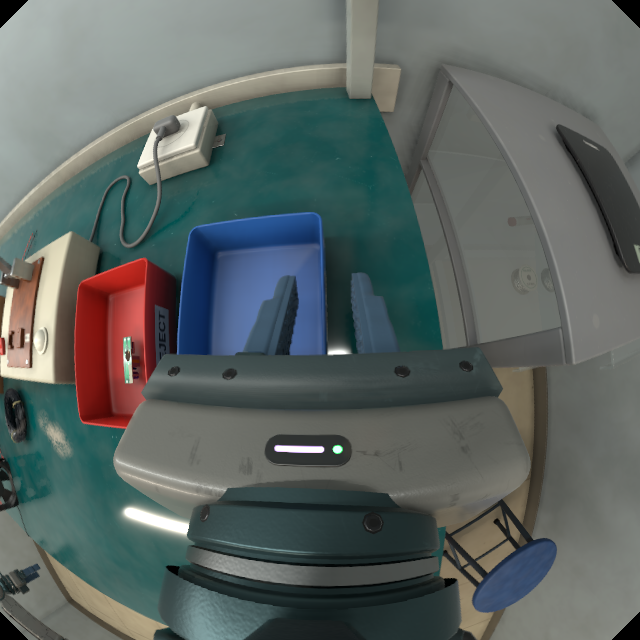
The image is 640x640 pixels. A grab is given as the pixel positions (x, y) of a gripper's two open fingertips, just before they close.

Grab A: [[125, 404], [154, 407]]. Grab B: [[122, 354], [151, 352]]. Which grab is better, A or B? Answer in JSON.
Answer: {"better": "B", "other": "misses"}

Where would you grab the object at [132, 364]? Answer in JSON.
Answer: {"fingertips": [[121, 362], [151, 346]]}

